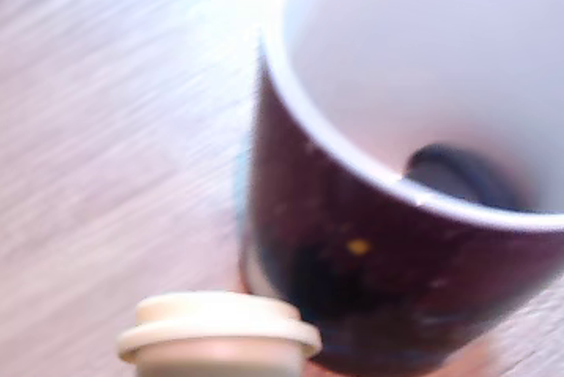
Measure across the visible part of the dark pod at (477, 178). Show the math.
True span ~ 2.8 cm
Edges: (411, 156), (523, 194)
Span in the image = sqrt((523 - 411)**2 + (194 - 156)**2) = 118 px
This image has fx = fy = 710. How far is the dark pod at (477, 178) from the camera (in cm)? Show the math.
Depth = focal length * true span / span in the image = 710 * 2.8 / 118 = 16.8 cm
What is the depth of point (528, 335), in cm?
19.3
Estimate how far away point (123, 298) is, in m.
0.191
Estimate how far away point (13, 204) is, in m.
0.205
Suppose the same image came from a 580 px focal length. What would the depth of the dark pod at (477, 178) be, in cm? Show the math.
Depth = focal length * true span / span in the image = 580 * 2.8 / 118 = 13.8 cm
